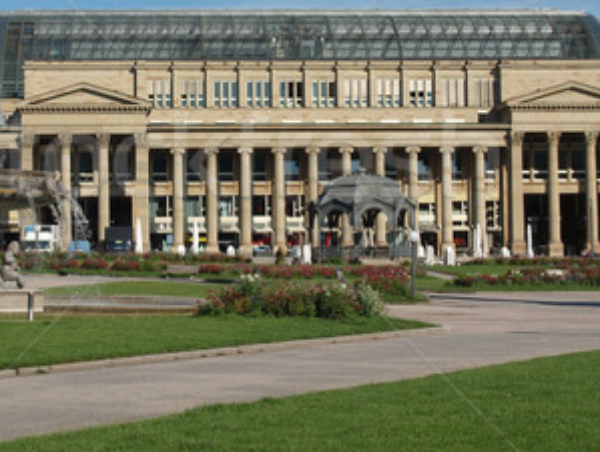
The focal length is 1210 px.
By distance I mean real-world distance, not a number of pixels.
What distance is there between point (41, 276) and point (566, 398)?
46166 millimetres

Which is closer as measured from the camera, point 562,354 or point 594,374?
point 594,374

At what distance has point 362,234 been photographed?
2906 inches

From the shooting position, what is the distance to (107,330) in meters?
26.9

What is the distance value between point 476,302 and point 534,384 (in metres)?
27.0

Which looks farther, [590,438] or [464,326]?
[464,326]

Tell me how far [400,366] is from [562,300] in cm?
2543

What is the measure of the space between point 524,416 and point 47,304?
2332 centimetres

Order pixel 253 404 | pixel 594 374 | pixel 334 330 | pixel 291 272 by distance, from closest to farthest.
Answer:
pixel 253 404
pixel 594 374
pixel 334 330
pixel 291 272

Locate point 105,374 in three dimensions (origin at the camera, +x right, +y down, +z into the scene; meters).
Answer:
(-3.22, 2.45, 19.97)

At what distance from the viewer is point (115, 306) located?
3573 cm

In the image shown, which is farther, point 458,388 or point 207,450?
point 458,388

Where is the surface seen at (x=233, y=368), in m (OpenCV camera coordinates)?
(-1.14, 2.44, 20.85)

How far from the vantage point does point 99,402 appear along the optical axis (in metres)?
16.5

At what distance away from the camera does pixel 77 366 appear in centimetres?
2076

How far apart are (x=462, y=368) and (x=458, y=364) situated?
85 cm

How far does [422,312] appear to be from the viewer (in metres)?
38.1

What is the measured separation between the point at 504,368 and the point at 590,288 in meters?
34.5

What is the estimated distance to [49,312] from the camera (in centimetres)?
3371

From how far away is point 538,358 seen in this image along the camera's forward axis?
72.5 feet

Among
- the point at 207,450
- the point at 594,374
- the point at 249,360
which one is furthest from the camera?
the point at 249,360

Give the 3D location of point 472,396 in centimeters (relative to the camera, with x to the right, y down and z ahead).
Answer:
(223, 221, 1607)

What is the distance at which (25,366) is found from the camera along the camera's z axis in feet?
65.8
